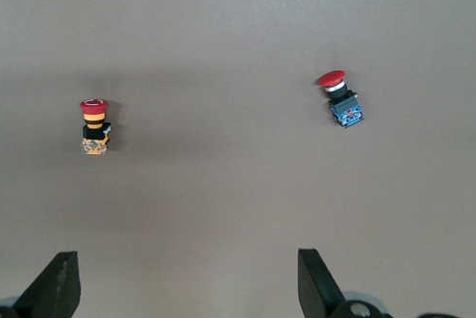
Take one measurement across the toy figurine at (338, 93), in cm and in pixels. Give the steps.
Actual size ≈ 8.3 cm
Edge pixels: (328, 72), (354, 124)
Apparent size = √((354 − 328)² + (124 − 72)²) = 58 px
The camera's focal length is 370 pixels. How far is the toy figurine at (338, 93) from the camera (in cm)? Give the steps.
Distance from the camera = focal length × actual size / apparent size = 370 × 8.3 / 58 = 52.9 cm
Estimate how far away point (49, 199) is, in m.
0.597
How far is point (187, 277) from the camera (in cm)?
62.9
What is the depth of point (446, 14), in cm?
52.2
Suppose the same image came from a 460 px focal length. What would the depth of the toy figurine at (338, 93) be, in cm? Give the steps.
Distance from the camera = focal length × actual size / apparent size = 460 × 8.3 / 58 = 65.8 cm
